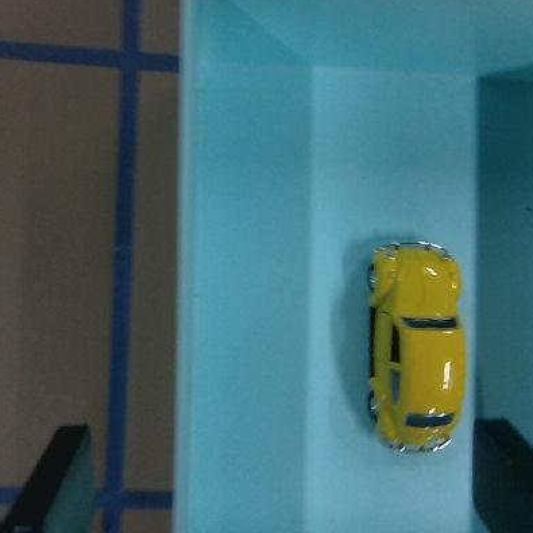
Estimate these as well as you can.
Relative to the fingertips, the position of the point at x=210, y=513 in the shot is lower.
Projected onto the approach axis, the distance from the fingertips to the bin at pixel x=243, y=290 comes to 18.4 cm.
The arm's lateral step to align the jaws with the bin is 0.7 cm left.
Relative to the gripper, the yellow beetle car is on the right.
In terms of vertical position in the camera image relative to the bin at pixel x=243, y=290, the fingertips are further down.
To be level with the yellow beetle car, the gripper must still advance 14.4 cm.
